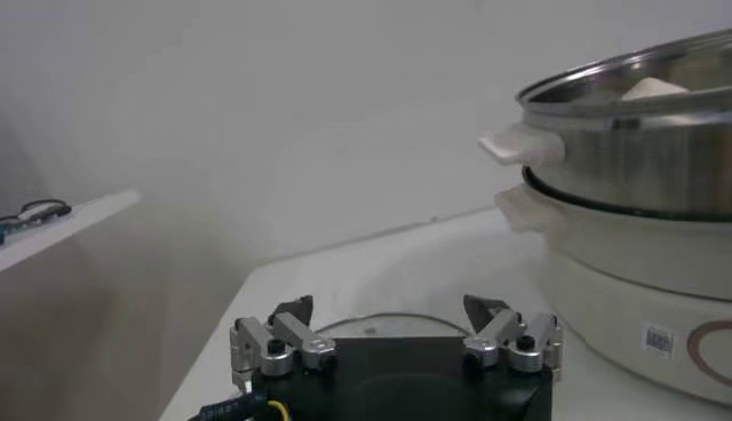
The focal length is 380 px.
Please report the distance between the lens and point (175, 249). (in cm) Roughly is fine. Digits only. 72
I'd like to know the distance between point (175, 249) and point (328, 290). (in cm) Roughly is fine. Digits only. 35
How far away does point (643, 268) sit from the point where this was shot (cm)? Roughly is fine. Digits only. 25
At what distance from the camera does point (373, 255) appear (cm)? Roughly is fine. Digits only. 63
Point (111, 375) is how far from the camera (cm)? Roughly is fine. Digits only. 84
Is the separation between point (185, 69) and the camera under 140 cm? Yes
